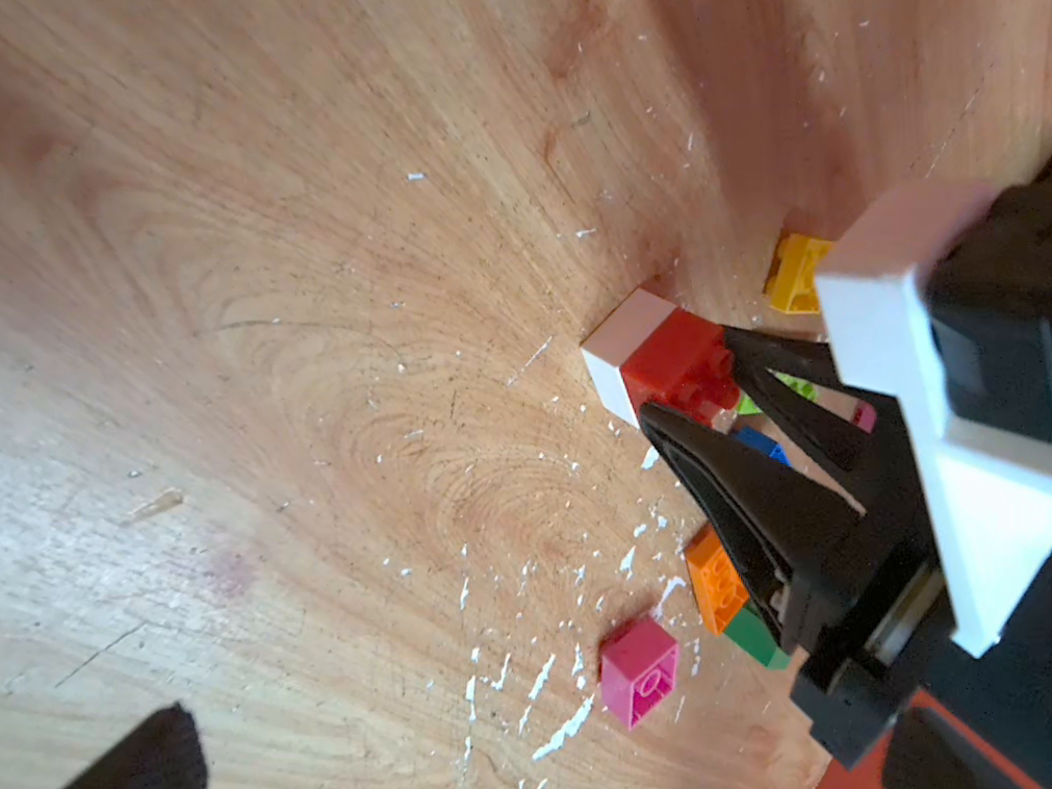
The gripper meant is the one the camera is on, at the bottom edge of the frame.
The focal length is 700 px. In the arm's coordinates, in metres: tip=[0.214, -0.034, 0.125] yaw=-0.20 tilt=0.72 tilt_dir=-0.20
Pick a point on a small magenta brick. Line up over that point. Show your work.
Small magenta brick: pixel (636, 659)
Spot straight below the gripper: (237, 402)
Gap right in the picture: about 0.140 m
Gap up in the picture: about -0.175 m
Picture right, in the arm's axes = (cos(yaw), sin(yaw)) = (cos(-0.20), sin(-0.20)) = (0.980, -0.199)
Picture up, in the arm's axes = (-sin(yaw), cos(yaw)) = (0.199, 0.980)
Move = gap right * picture right + gap up * picture up = 0.140 * (0.980, -0.199) + (-0.175) * (0.199, 0.980) = (0.102, -0.199) m
Goal = tip + move = (0.214, -0.034) + (0.102, -0.199) = (0.316, -0.233) m
Length of the move = sqrt(0.102^2 + (-0.199)^2) = 0.224 m
Lined up before the move (within 0.02 m)? 0.224 >= 0.02, so no
